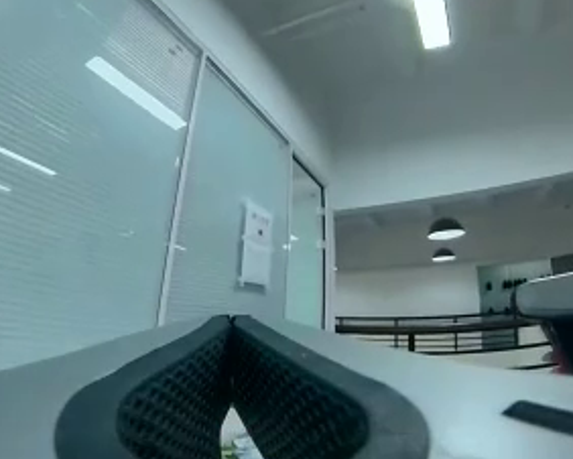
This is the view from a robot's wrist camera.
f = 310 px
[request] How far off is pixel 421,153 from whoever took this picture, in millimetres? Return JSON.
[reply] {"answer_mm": 3443}
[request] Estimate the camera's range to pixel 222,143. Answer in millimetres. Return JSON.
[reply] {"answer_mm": 1652}
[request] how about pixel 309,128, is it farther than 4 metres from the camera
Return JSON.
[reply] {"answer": false}
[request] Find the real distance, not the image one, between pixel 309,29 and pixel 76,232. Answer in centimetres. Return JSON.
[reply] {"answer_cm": 309.7}
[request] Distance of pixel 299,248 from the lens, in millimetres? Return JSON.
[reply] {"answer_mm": 2688}
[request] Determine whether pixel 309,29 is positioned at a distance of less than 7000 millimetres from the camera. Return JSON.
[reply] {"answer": true}
